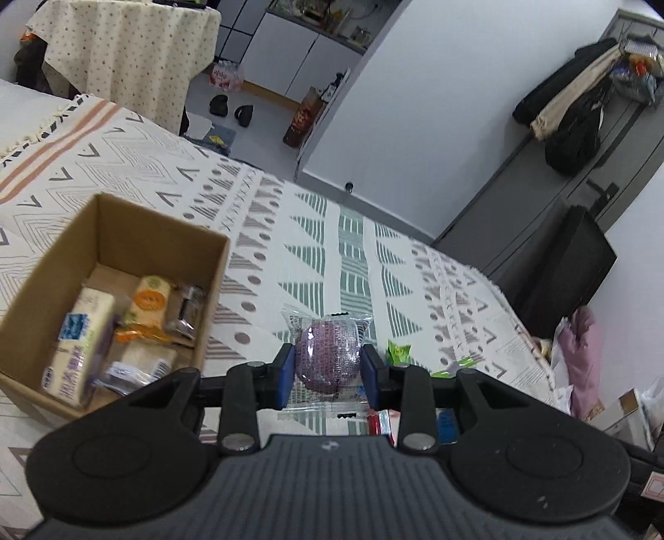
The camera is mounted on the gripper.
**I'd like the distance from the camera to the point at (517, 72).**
41.8 inches.

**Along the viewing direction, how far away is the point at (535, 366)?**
21.5 inches.

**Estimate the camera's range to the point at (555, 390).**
20.1 inches.

